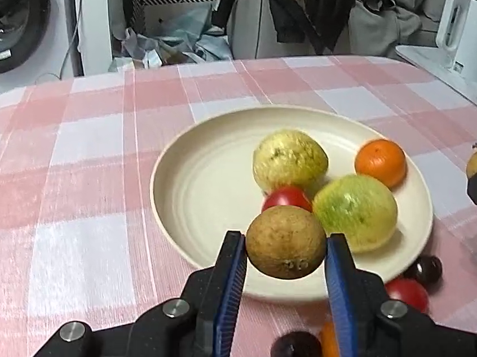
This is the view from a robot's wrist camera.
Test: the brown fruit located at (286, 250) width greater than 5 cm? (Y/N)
N
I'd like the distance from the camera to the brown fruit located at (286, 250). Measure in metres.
0.109 m
